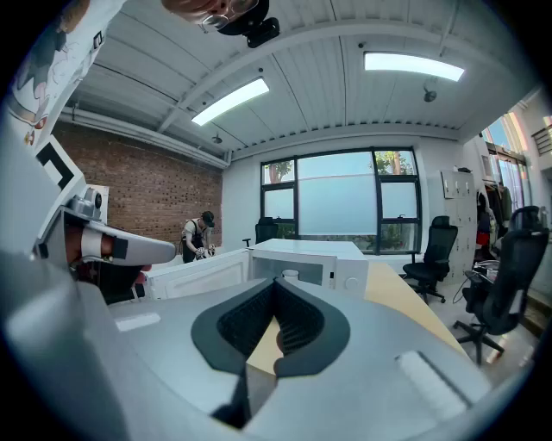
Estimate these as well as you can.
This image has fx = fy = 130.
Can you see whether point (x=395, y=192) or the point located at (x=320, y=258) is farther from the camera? Looks like point (x=395, y=192).
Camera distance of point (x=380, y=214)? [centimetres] It's 201 centimeters away.
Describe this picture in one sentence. A wide fisheye view past a gripper's dark jaws shows a bright room with white furniture, black office chairs, a brick wall, a large window and a person in a dark cap working in the background.
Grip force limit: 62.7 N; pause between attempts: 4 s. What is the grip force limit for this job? 62.7 N
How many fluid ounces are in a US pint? 16 fluid ounces
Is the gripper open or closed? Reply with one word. Open
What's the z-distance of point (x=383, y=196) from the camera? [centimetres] Close to 202 centimeters.
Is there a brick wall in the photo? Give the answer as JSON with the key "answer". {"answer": "yes"}
